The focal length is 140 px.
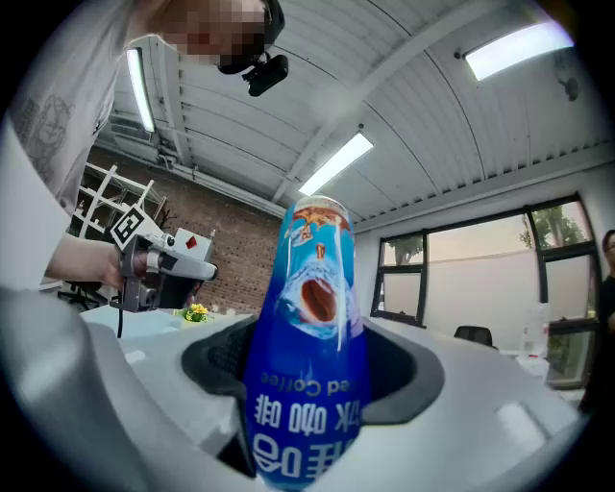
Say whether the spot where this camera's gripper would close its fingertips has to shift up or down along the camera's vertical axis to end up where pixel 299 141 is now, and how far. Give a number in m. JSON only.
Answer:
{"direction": "up", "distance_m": 1.404}

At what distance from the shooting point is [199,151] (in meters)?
1.99

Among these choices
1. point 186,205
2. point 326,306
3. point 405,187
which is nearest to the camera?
point 326,306

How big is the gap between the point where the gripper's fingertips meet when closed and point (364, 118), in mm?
1829

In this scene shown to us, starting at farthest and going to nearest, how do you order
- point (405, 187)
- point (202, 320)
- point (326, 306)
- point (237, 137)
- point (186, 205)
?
point (186, 205) → point (405, 187) → point (237, 137) → point (202, 320) → point (326, 306)

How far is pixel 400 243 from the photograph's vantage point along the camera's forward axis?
8.654 ft

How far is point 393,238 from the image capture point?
2758 mm

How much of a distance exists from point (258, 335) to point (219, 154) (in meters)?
3.01

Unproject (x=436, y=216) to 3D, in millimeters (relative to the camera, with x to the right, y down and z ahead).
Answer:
(1991, -455, 1845)

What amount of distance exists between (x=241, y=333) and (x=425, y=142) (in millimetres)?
2089

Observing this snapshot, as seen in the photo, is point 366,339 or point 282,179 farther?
point 282,179

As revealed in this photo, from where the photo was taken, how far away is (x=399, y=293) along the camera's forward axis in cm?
232.3

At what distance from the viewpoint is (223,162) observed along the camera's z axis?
7.368ft

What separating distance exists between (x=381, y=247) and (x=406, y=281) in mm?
890

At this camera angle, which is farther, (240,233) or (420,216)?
(240,233)

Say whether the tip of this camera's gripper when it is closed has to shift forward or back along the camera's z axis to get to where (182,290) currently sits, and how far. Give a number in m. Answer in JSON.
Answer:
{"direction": "forward", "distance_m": 0.072}

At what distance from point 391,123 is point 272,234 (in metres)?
2.73

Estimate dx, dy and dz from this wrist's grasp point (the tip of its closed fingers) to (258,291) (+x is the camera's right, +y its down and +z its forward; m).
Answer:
(-1.036, 0.863, 2.597)

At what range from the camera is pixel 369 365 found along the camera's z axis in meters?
0.06

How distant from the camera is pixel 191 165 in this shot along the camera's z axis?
2274mm

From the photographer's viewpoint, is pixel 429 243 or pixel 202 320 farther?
pixel 429 243

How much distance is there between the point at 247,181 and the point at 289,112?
1759mm

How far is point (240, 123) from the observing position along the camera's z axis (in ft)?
4.78

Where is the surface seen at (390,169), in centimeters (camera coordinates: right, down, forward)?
(108.3, -103.0, 169.1)

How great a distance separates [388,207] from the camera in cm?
244.8

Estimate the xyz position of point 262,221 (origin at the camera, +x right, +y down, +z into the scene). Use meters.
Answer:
(-1.014, -0.507, 2.960)

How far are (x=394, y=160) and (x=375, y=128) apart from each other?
0.52 metres
